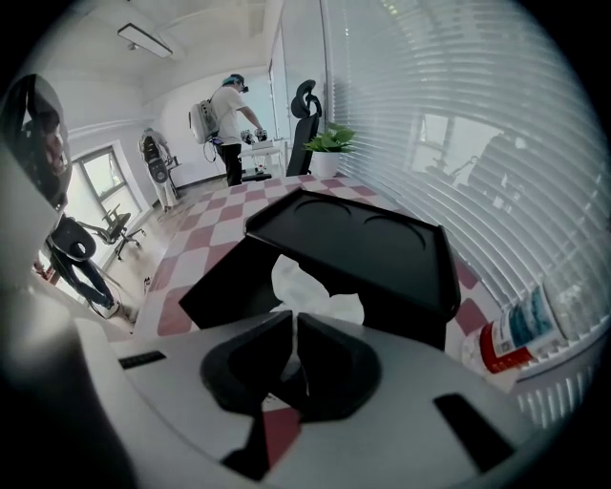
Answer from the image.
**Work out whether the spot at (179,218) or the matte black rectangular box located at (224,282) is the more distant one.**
the spot at (179,218)

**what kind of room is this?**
a bright white office or lab

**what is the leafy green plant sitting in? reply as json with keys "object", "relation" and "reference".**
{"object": "leafy green plant", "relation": "in", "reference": "white pot"}

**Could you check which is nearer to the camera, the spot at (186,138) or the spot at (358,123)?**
the spot at (358,123)

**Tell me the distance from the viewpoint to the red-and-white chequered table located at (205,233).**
310 mm

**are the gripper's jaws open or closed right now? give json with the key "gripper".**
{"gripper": "closed"}

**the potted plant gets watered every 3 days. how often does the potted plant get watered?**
it gets watered every 3 days.

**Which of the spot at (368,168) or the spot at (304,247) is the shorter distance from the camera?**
the spot at (304,247)

